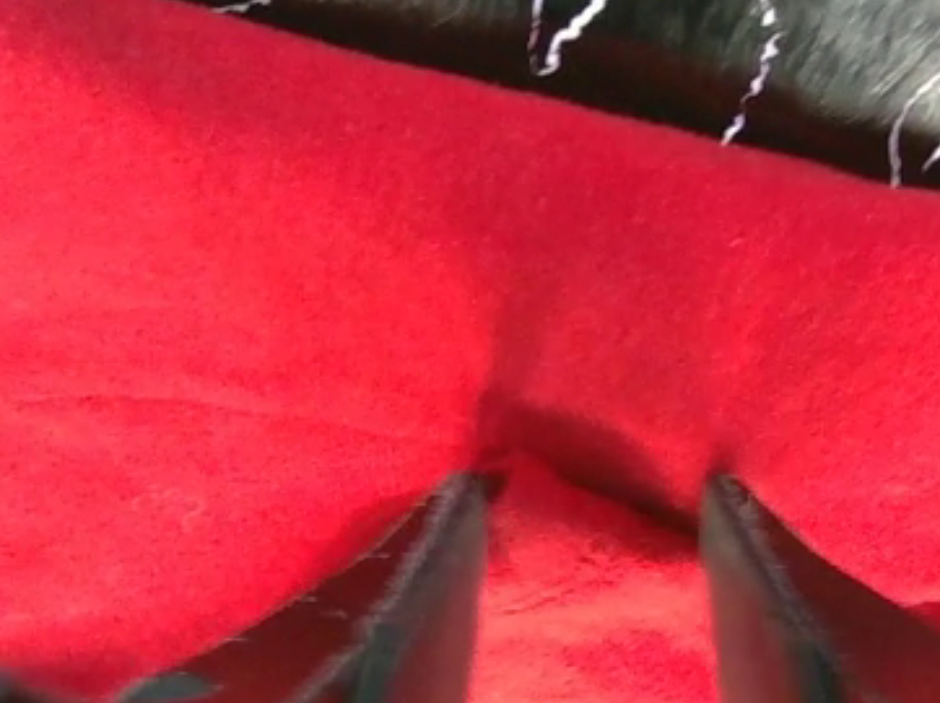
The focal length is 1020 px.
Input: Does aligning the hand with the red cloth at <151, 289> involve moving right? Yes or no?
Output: no
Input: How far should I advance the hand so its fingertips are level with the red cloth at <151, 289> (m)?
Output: Looks like 0.013 meters.
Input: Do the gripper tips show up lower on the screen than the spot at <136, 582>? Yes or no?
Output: No.
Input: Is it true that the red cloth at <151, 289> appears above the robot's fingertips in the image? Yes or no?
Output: Yes.
